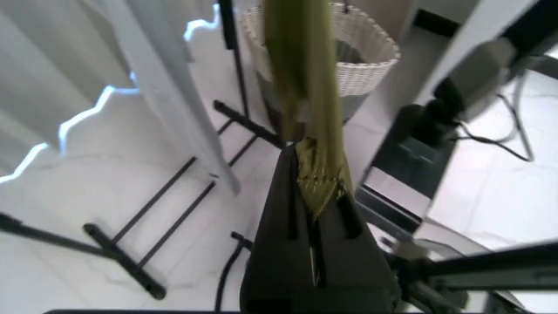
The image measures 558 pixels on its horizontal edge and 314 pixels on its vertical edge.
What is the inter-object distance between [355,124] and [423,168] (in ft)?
2.273

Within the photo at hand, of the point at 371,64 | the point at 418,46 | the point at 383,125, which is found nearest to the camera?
the point at 371,64

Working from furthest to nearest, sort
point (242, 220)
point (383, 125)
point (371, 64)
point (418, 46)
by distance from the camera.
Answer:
point (418, 46), point (383, 125), point (242, 220), point (371, 64)

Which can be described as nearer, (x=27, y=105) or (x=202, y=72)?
(x=27, y=105)

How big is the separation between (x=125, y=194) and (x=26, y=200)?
1.280ft

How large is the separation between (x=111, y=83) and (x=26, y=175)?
20.56 inches

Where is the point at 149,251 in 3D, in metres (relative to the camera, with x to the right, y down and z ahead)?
(-0.461, 0.338, 1.023)

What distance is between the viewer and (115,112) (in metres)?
1.316

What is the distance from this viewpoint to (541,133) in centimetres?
123.1

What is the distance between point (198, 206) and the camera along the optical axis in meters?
1.107

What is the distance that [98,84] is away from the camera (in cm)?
128.3

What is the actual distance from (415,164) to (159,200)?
926 mm

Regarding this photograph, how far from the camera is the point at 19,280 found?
0.983m

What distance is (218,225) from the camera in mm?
1071

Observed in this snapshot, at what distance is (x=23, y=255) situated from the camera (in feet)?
3.352

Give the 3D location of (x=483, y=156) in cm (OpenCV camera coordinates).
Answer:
(85.8, -0.8, 116.7)

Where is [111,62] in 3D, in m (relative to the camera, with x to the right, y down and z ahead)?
(-0.723, -0.420, 1.228)

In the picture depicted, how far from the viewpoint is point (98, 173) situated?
3.854ft

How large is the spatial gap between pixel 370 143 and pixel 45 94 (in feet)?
4.422

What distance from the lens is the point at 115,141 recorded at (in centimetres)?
124.4

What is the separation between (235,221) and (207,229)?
0.110m

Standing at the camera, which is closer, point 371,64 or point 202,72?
point 371,64

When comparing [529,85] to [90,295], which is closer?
[90,295]
